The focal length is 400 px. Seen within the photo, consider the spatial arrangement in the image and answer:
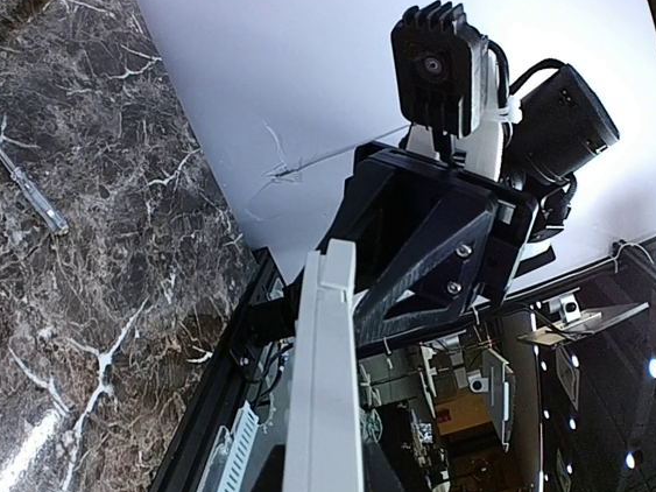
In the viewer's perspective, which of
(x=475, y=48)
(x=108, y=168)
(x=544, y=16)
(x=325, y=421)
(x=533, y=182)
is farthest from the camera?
(x=544, y=16)

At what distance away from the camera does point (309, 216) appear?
2.503ft

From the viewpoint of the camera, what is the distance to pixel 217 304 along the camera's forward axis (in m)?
0.54

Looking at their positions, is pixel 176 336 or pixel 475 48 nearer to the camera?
pixel 475 48

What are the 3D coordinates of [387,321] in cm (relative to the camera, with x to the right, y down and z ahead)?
(2.2, 2.8, 14.6)

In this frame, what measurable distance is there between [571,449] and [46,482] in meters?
6.14

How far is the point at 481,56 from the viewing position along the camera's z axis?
13.6 centimetres

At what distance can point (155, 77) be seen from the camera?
0.55 meters

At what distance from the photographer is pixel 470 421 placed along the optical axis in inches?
172.15

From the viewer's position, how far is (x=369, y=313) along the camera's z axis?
0.451 ft

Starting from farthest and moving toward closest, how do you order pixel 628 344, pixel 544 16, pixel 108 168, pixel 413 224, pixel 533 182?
pixel 628 344
pixel 544 16
pixel 108 168
pixel 533 182
pixel 413 224

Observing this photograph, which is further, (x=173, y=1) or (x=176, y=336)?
(x=173, y=1)

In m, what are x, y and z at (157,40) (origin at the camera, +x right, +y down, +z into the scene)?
(-0.313, -0.382, 0.627)

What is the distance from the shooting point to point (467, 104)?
0.14 metres

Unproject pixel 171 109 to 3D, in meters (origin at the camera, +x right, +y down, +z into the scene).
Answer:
(-0.248, -0.219, 0.580)

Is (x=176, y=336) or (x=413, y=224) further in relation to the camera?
(x=176, y=336)

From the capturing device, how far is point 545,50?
597mm

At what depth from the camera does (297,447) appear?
0.234ft

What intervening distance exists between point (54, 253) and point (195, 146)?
0.38 metres

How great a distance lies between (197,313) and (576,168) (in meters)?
0.44

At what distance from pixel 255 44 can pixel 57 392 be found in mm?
616

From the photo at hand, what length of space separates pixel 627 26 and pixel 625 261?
19.20 inches

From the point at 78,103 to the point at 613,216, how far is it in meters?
0.96
